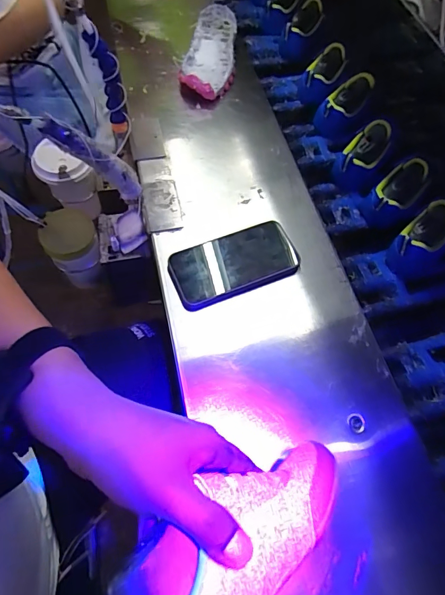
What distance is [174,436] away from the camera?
0.266 meters

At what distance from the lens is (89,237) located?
1.888 feet

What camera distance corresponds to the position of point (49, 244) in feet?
1.804

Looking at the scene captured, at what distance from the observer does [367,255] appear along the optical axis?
1.940 ft

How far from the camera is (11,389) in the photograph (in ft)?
0.860

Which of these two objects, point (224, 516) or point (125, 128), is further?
point (125, 128)

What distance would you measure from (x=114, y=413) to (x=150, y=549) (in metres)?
0.078

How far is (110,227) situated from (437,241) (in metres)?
0.476

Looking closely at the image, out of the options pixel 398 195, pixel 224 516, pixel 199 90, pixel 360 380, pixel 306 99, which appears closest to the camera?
pixel 224 516

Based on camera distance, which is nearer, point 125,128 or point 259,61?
point 125,128

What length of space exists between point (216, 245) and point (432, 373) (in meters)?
0.326

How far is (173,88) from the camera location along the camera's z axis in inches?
26.68

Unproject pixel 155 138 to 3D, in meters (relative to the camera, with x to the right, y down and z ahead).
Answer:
(-0.108, -0.256, 0.625)

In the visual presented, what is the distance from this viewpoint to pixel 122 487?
241 mm

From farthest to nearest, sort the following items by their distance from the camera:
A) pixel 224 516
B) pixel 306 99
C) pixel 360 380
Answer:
pixel 306 99 > pixel 360 380 > pixel 224 516

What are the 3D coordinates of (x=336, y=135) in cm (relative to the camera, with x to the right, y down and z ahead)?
(21.2, -30.2, 71.0)

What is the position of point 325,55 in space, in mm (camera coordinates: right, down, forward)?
(189, -444, 691)

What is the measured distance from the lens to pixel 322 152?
0.687m

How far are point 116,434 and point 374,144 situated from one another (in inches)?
21.61

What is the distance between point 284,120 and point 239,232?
0.334 metres

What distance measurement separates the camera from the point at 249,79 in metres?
0.732

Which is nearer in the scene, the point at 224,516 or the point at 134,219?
the point at 224,516

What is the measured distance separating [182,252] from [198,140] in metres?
0.231
